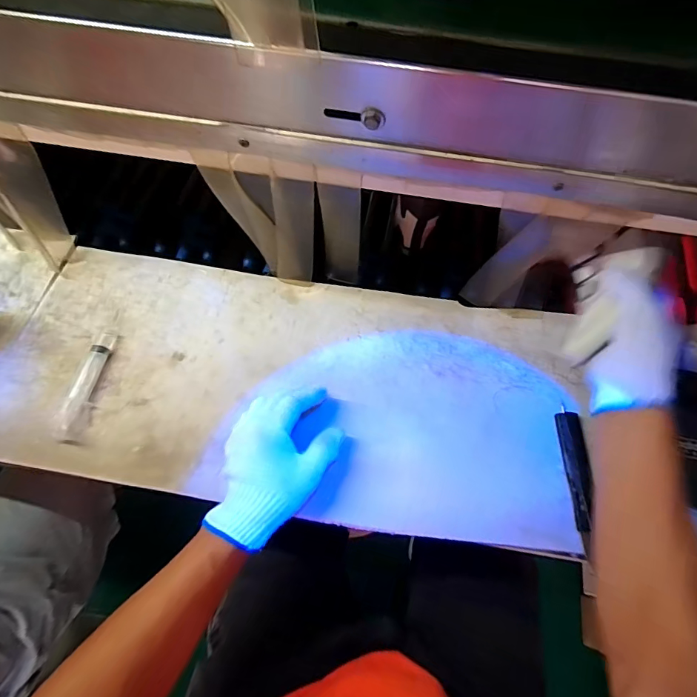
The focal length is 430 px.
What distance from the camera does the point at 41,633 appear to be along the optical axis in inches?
26.73

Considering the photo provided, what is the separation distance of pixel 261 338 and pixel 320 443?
0.580 feet

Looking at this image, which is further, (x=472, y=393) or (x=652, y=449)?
(x=472, y=393)

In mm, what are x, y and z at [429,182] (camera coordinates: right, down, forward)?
(84, -170, 417)

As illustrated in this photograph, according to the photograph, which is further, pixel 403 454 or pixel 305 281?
pixel 305 281

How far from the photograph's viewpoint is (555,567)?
0.611 metres

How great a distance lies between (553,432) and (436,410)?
0.475 ft

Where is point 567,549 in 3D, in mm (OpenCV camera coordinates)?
(240, 217, 461)

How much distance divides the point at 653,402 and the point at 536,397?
0.176m

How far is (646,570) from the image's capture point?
13.61 inches

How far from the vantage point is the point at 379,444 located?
20.76 inches

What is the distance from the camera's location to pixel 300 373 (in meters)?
0.560

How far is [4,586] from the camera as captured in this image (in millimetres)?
667

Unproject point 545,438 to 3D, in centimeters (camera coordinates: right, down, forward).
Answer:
(24.2, 10.8, 50.8)

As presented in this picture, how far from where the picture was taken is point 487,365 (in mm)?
556

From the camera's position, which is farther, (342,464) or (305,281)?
(305,281)

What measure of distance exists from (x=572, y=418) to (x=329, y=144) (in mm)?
421

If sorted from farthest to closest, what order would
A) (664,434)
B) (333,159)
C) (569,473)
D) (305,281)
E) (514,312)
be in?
(305,281) → (514,312) → (569,473) → (333,159) → (664,434)

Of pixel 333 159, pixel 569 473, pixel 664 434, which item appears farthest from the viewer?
pixel 569 473

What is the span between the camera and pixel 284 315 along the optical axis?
60.2 centimetres

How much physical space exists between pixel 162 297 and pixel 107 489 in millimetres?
412

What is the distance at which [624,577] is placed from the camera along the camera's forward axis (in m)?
0.357

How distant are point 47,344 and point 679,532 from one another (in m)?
0.731
